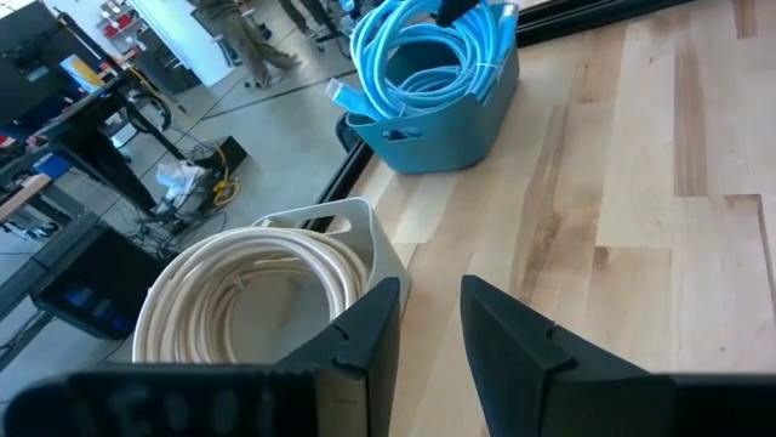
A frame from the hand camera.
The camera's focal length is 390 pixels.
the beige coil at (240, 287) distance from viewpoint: 31.3 centimeters
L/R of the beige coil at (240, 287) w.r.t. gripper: left
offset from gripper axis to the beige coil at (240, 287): left by 13.1 centimeters, down by 10.0 centimeters
